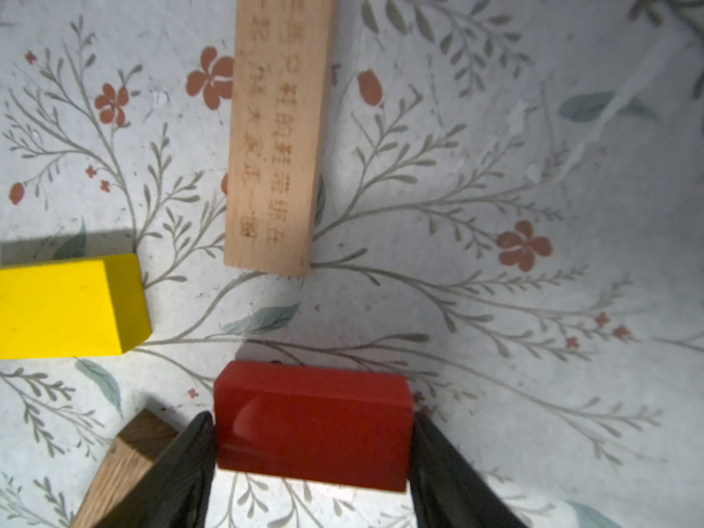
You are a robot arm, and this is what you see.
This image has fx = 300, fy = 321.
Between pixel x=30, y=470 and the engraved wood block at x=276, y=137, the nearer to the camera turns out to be the engraved wood block at x=276, y=137.
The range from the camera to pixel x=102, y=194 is 3.6 in.
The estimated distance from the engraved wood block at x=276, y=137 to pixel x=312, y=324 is 2.2 in.
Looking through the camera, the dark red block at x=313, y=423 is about 3.4 in away.
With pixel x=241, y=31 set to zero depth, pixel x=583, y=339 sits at 1.1 in.
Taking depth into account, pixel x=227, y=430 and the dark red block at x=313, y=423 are 1.1 in apart.
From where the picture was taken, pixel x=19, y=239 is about 3.8 in away.
